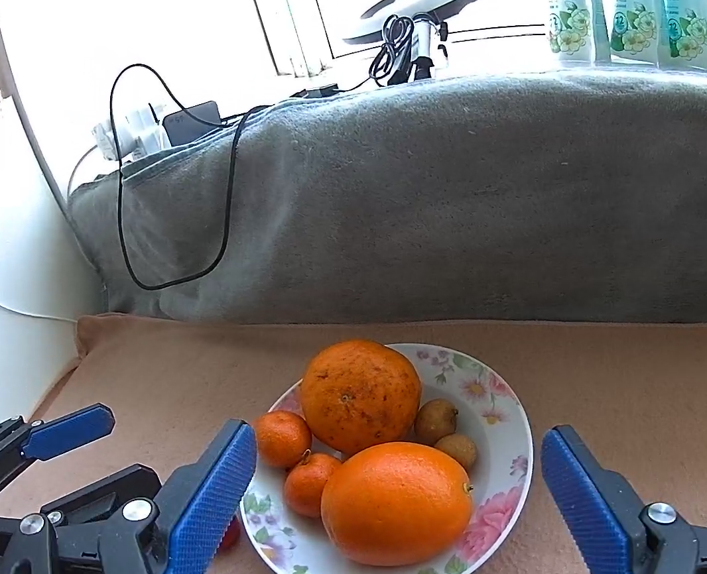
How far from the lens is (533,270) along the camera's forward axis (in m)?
0.256

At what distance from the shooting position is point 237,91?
0.873 metres

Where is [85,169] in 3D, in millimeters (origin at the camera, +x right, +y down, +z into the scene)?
(-378, -169, 465)

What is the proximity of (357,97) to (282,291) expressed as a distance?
16.0cm

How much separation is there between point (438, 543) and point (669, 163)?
239mm

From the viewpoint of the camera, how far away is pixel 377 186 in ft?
0.833

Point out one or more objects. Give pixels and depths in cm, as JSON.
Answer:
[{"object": "desk", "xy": [690, 429], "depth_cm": 17.6}, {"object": "floral plate", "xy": [498, 429], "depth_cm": 21.7}]

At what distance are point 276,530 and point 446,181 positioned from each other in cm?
23.3

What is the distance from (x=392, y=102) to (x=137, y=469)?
0.236m

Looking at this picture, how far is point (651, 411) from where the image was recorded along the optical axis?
199 mm

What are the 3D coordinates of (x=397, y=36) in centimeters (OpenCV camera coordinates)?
(3.2, -22.0, 30.6)

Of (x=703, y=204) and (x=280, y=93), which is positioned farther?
(x=280, y=93)

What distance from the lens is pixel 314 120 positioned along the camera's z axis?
26.0 centimetres

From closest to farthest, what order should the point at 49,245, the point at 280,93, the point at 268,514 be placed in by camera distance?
the point at 268,514 < the point at 49,245 < the point at 280,93

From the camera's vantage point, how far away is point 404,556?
0.158m

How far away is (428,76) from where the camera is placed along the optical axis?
257 millimetres

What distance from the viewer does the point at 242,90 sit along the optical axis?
34.94 inches

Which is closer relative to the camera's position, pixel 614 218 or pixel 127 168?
pixel 614 218
